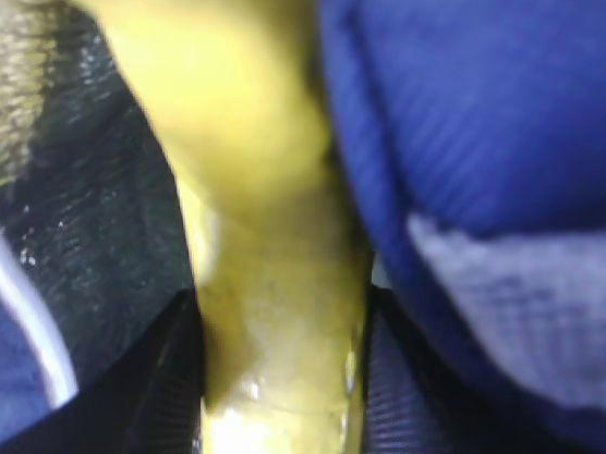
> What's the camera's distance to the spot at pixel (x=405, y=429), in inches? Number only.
3.4
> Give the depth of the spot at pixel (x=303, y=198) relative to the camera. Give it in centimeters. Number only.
8.3
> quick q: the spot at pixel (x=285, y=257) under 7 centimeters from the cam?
No.
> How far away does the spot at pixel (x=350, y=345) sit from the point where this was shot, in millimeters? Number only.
104
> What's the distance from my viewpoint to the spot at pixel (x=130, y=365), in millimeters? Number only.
86
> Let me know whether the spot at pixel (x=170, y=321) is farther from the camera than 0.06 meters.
Yes.
